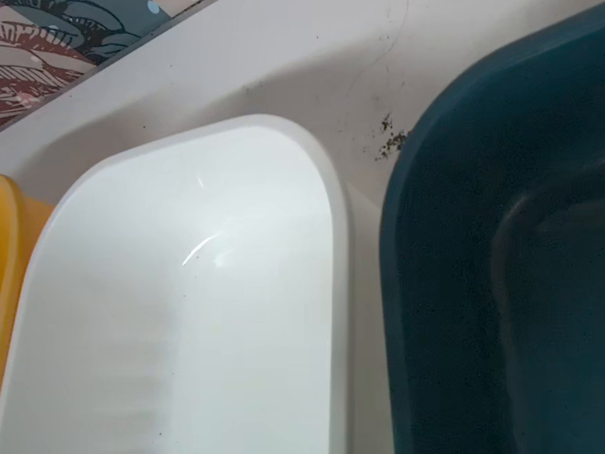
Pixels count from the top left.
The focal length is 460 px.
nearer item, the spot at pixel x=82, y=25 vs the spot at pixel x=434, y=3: the spot at pixel x=434, y=3
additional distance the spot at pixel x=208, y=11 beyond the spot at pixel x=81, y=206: 9 cm
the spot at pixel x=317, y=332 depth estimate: 20 cm
